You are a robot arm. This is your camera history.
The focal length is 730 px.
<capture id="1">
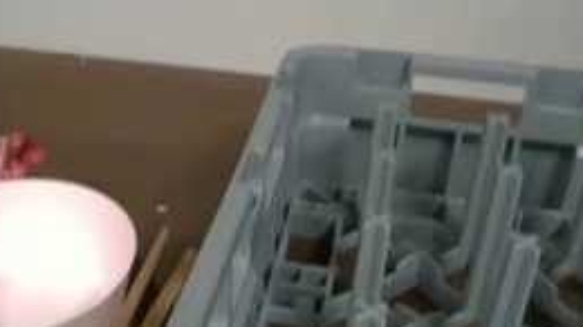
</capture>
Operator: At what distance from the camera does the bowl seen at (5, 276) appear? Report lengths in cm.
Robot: 36.7 cm
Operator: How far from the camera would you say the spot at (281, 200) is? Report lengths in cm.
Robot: 39.3 cm
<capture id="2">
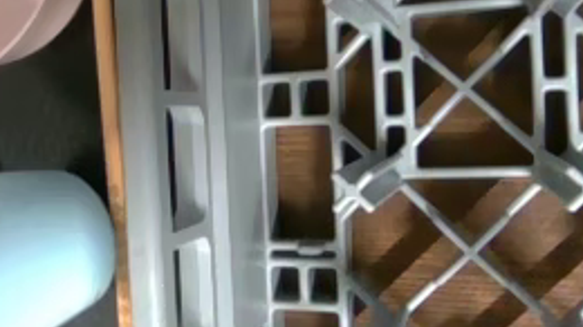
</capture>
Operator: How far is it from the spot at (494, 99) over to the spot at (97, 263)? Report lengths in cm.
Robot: 15.5 cm
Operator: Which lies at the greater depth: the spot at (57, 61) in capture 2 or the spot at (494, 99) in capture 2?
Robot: the spot at (57, 61) in capture 2
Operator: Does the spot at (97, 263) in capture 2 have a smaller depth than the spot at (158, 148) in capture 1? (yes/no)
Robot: yes
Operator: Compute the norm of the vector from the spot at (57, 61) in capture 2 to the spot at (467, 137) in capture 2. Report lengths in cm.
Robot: 17.0 cm
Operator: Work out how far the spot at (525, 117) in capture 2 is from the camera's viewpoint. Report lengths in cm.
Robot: 25.2 cm
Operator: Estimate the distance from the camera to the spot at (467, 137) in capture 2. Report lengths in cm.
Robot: 25.7 cm
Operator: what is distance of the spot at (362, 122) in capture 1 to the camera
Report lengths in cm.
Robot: 44.3 cm
